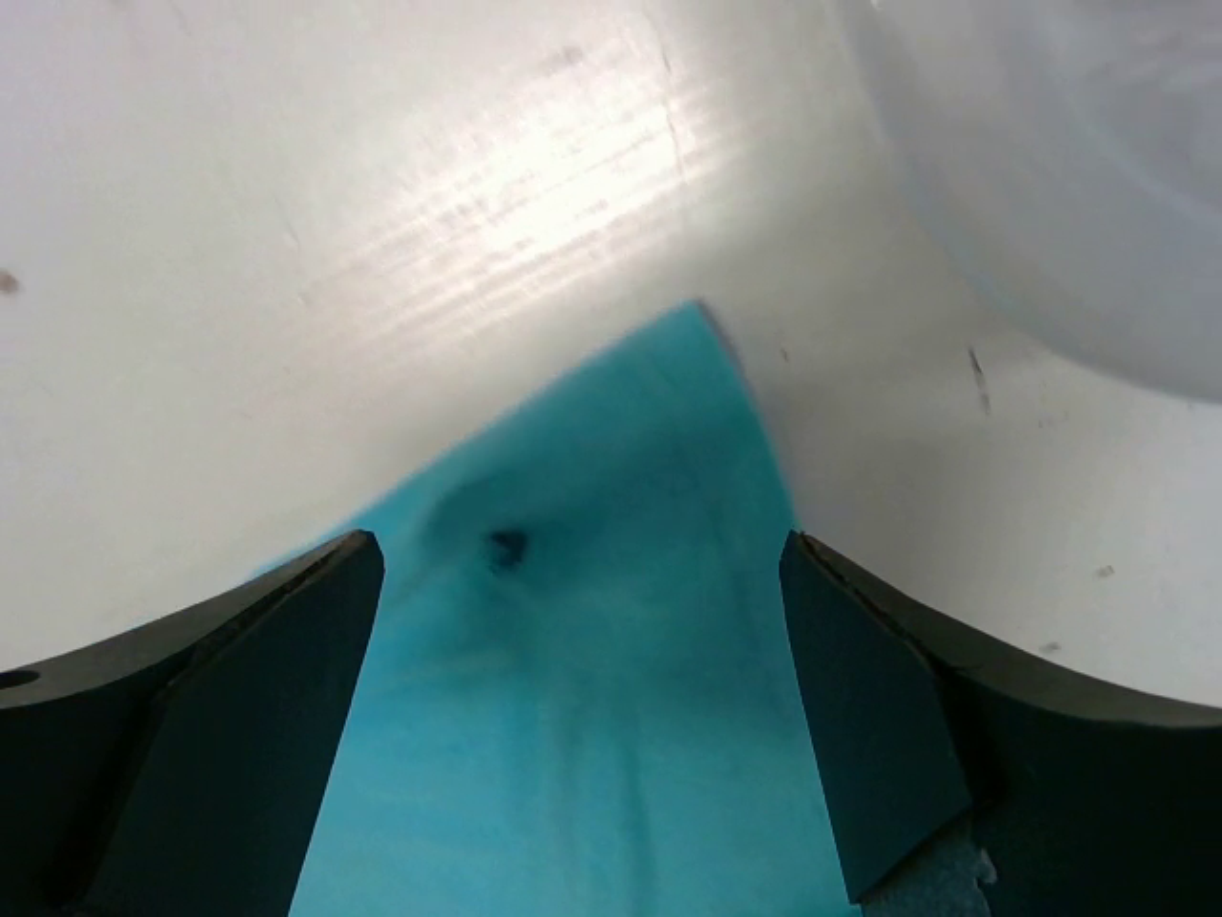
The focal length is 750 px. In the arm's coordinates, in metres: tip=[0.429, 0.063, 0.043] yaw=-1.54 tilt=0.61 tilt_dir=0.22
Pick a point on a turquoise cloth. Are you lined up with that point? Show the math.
Turquoise cloth: at (579, 744)
Going straight down, the gripper lands at: (601, 504)
Gap right in the picture ≈ -0.006 m
Gap up in the picture ≈ -0.068 m
Picture right, in the arm's axes = (cos(yaw), sin(yaw)) = (cos(-1.54), sin(-1.54)) = (0.031, -1.000)
Picture up, in the arm's axes = (-sin(yaw), cos(yaw)) = (1.000, 0.031)
Move = gap right × picture right + gap up × picture up = -0.006 × (0.031, -1.000) + (-0.068) × (1.000, 0.031) = (-0.068, 0.004) m
Target = tip + move = (0.429, 0.063) + (-0.068, 0.004) = (0.361, 0.067) m
Length of the move = √((-0.068)² + 0.004²) = 0.068 m
Lined up (within 0.02 m)? 0.068 ≥ 0.02, so no
